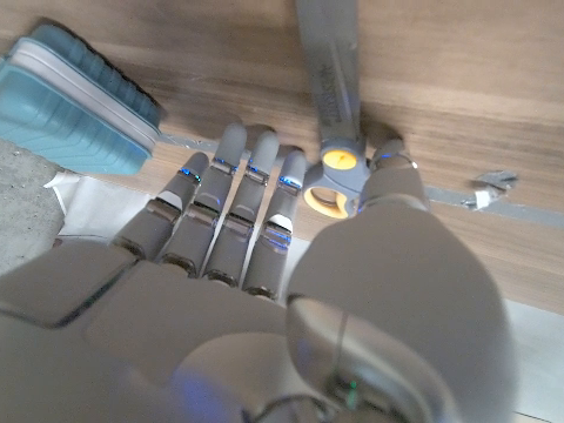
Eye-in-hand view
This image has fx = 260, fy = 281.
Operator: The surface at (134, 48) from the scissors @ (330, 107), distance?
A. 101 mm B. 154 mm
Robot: A
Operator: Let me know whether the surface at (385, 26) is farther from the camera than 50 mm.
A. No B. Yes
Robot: B
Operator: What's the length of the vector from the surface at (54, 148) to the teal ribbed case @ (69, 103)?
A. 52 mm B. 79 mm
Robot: A
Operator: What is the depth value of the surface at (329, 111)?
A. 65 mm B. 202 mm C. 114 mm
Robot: C
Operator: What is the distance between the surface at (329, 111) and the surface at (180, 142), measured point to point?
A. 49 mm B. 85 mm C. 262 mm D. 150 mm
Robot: D
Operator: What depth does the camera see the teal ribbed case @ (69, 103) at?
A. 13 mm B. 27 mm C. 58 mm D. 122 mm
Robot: D
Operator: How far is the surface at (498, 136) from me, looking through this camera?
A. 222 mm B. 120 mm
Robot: B
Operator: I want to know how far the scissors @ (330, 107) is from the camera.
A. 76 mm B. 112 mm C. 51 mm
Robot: B
